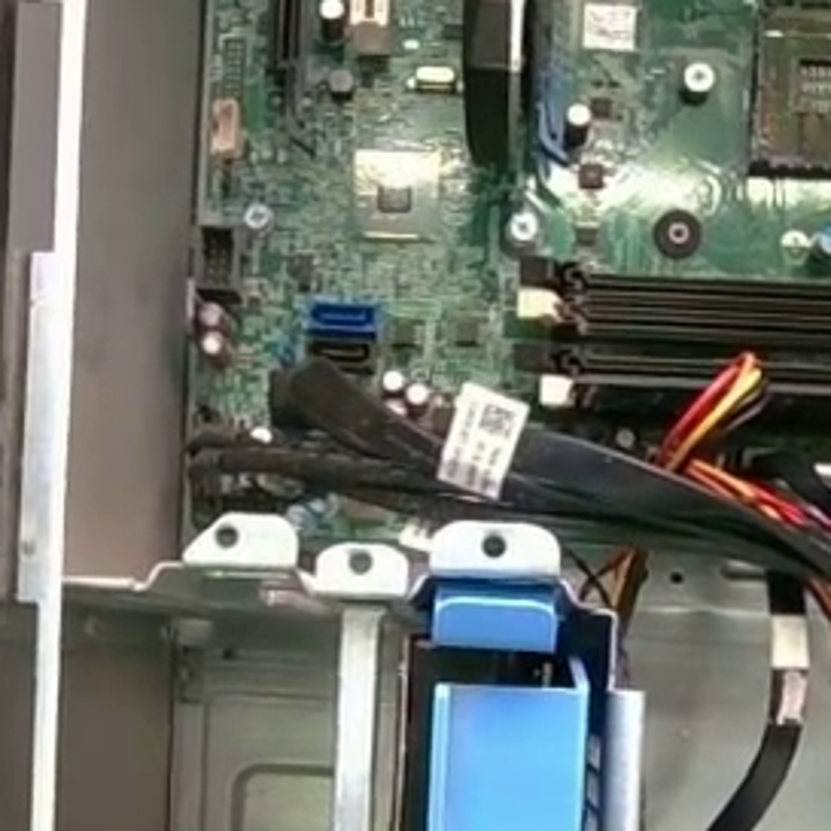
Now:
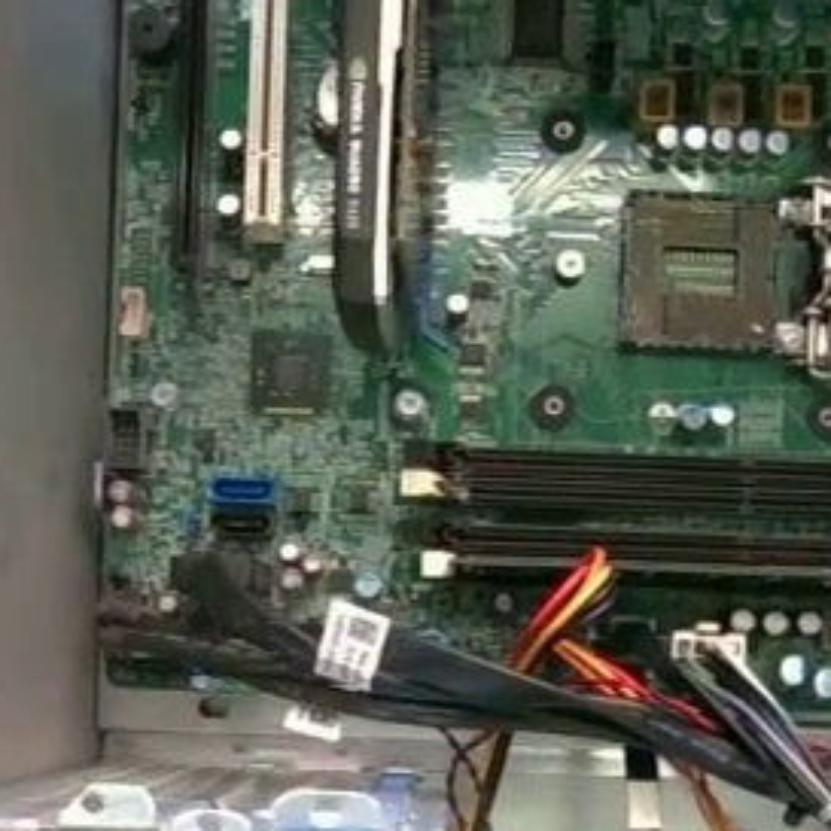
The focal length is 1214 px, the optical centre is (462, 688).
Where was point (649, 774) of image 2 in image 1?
[797, 609]
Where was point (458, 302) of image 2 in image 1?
[579, 114]
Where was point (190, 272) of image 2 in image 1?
[288, 84]
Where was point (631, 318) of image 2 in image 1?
[763, 136]
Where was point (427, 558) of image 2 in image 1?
[546, 383]
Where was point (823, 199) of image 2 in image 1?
out of view
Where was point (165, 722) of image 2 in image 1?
hidden
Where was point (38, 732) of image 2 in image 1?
[127, 555]
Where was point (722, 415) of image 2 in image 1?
out of view
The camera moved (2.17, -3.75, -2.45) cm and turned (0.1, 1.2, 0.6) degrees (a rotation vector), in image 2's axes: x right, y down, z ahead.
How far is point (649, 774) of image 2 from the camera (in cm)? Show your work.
Same point in image 1: (797, 609)
Lens distortion: small
With the camera's turn undone = (797, 609) rotated by (-0.1, -1.2, -0.6) degrees = (769, 608)
Disparity in y = 608 - 774 = -166 px
Pixels from centre = 608 - 688 = -80 px
Depth = (focal length * move down - pixels from centre * move ahead) / disparity = (1214 * (-3.75) - (-80) * (-2.45)) / (-166) = (-4552.5 - 196) / (-166) = -4748.5 / (-166) = 28.6 cm
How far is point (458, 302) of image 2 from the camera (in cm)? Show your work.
Same point in image 1: (579, 114)
Lens distortion: small
With the camera's turn undone = (579, 114) rotated by (-0.1, -1.2, -0.6) degrees = (547, 117)
Disparity in y = 117 - 302 = -185 px
Pixels from centre = 117 - 688 = -571 px
Depth = (focal length * move down - pixels from centre * move ahead) / disparity = (1214 * (-3.75) - (-571) * (-2.45)) / (-185) = (-4552.5 - 1398.95) / (-185) = -5951.45 / (-185) = 32.2 cm
